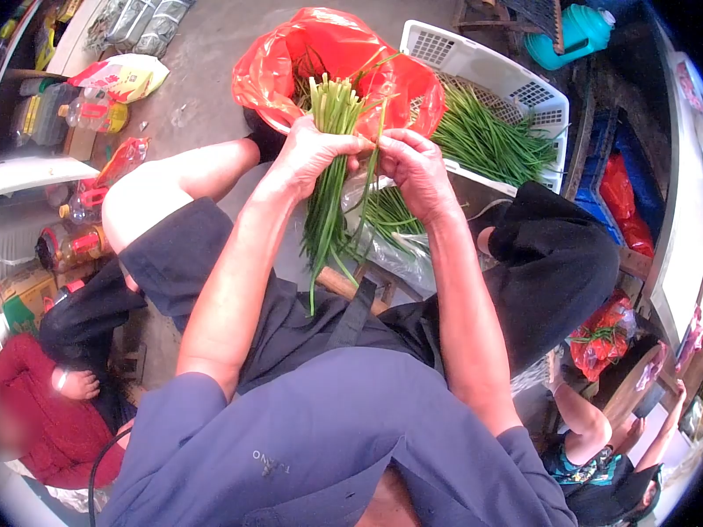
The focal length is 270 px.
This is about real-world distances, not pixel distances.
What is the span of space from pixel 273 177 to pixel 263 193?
1.9 cm

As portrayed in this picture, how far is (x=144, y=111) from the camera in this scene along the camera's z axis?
55.7 centimetres

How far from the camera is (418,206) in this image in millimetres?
325

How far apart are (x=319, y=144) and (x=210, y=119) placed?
0.545 m

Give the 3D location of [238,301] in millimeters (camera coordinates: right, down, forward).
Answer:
(-121, 40, 269)

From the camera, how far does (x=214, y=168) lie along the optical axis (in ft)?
1.204

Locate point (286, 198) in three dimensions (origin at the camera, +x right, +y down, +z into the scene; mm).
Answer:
(-69, -70, 276)

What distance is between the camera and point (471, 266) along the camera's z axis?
0.988ft

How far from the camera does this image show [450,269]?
31.4 cm

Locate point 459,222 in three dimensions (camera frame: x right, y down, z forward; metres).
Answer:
(0.130, -0.049, 0.303)

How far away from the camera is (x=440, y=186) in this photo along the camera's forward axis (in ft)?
0.968

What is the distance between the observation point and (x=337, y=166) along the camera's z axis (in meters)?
0.320

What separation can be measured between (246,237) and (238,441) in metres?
0.195

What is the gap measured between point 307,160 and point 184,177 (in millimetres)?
196

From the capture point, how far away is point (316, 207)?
0.367 m

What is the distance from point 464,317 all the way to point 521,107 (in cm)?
70.6

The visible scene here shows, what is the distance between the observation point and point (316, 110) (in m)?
0.253

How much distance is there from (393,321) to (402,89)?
421 mm

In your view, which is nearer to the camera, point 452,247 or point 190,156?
point 452,247
